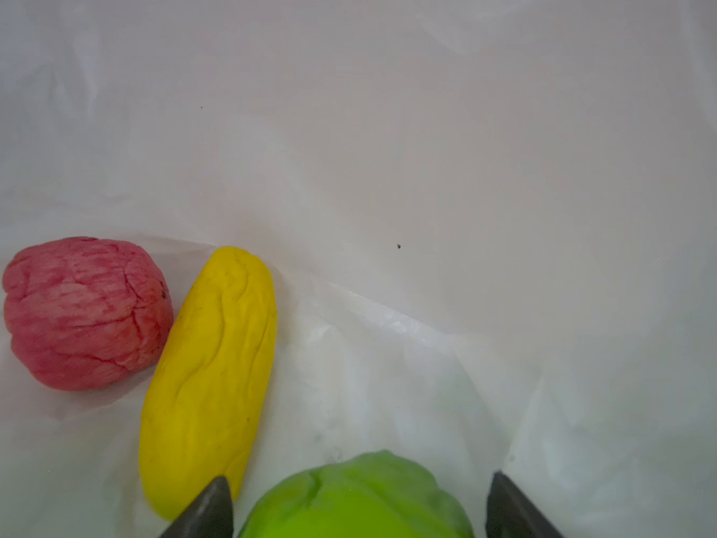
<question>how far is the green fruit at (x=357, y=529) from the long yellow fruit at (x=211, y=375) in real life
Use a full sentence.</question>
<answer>The long yellow fruit at (x=211, y=375) and the green fruit at (x=357, y=529) are 10.6 centimetres apart.</answer>
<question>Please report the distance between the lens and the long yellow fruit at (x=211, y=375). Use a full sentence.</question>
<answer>From where the picture was taken, the long yellow fruit at (x=211, y=375) is about 15.4 centimetres away.</answer>
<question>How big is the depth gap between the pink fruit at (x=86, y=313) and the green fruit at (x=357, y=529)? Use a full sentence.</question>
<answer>Compared with the green fruit at (x=357, y=529), the pink fruit at (x=86, y=313) is farther from the lens by 9.3 centimetres.</answer>
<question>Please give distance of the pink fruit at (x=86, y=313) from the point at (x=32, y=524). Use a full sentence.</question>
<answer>The distance of the pink fruit at (x=86, y=313) from the point at (x=32, y=524) is about 8.2 centimetres.</answer>
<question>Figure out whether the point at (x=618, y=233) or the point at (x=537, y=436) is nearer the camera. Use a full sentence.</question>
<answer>Of the two, the point at (x=537, y=436) and the point at (x=618, y=233), the one nearest the camera is the point at (x=537, y=436).</answer>
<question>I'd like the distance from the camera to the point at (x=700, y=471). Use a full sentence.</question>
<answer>From the viewpoint of this photo, the point at (x=700, y=471) is 16.9 centimetres away.</answer>
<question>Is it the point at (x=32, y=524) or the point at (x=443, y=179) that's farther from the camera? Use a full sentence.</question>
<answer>Of the point at (x=32, y=524) and the point at (x=443, y=179), the one sitting further away is the point at (x=443, y=179).</answer>
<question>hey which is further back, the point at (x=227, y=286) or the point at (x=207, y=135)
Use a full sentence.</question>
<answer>Measured from the camera, the farther of the point at (x=227, y=286) and the point at (x=207, y=135) is the point at (x=207, y=135).</answer>
